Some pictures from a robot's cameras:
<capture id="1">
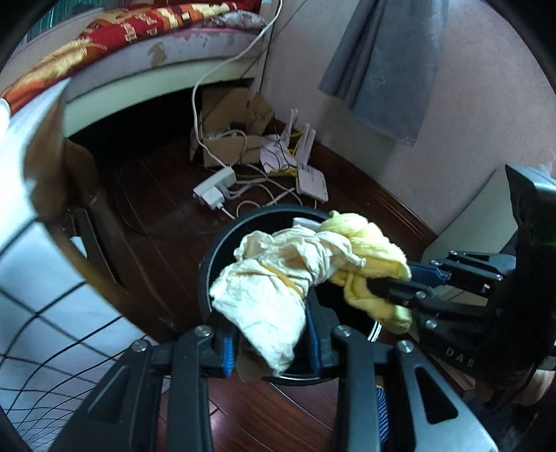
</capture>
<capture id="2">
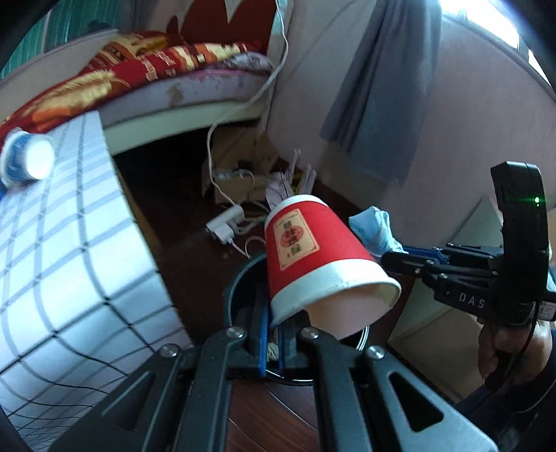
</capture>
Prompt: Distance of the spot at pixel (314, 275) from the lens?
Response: roughly 9.1 centimeters

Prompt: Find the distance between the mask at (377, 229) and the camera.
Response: roughly 16.5 centimeters

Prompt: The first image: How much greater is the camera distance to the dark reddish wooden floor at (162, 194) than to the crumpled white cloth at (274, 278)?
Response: roughly 49.8 centimeters

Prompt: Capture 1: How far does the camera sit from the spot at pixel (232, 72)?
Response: roughly 60.9 centimeters

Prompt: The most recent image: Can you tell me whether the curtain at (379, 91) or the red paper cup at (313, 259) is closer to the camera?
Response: the red paper cup

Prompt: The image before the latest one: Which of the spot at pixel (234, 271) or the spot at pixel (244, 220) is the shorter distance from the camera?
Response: the spot at pixel (234, 271)

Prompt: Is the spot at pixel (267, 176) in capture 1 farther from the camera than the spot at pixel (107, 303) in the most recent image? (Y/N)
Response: Y

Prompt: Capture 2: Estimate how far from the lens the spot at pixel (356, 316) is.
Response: roughly 13.3 centimeters

